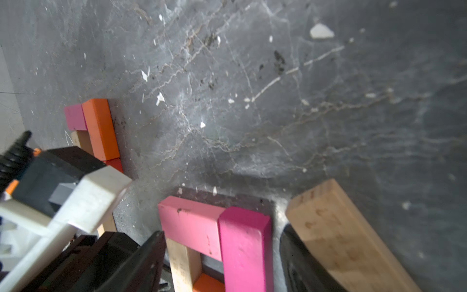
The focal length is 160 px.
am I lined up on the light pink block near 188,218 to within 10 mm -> nope
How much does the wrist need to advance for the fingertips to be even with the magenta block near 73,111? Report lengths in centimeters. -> ~12.6 cm
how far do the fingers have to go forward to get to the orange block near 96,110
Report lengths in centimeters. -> ~9.9 cm
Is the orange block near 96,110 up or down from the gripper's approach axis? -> up
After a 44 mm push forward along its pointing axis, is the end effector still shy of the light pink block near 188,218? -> nope
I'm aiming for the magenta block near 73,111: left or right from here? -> left
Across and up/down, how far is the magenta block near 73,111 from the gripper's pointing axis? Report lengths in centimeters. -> left: 18.0 cm, up: 3.6 cm
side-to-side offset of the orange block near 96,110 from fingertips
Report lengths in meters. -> left: 0.131 m
